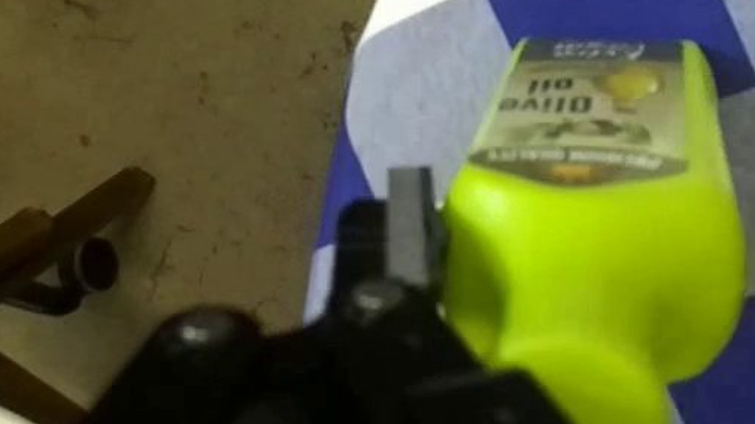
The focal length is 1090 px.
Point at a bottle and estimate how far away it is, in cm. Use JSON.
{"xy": [594, 257], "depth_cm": 13.4}
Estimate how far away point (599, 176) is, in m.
0.144
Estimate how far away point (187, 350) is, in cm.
11.3
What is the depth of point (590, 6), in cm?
21.9
